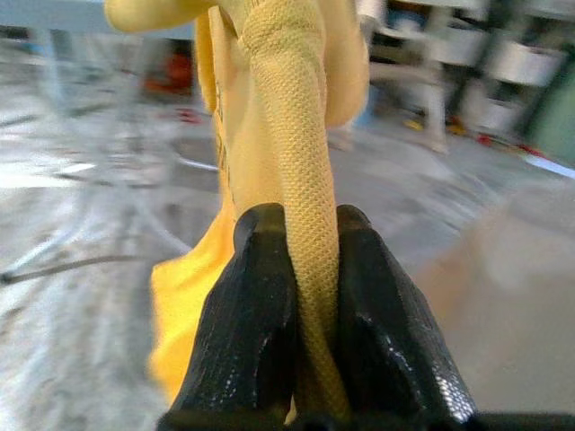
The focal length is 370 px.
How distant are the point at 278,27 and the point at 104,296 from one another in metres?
1.030

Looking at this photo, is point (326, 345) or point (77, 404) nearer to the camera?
point (326, 345)

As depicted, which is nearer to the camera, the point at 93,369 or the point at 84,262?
the point at 93,369

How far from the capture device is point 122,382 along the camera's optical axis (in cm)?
80.5

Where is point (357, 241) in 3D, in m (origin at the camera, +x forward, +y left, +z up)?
(0.068, -0.013, -0.006)

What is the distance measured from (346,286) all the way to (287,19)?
0.176ft

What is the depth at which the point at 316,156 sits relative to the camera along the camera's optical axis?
0.069m

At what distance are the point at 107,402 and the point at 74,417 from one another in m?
0.062

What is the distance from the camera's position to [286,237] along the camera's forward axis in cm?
6.9

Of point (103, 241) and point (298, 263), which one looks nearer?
point (298, 263)

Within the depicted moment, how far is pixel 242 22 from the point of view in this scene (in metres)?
0.078

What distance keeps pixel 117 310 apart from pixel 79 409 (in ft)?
0.769

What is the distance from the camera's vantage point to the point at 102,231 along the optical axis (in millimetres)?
1120

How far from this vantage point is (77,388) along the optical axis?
2.581 feet

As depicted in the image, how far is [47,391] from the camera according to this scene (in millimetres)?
775

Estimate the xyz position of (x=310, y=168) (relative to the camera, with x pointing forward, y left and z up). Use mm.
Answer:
(68, -4, 8)

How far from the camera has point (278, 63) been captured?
7.2cm
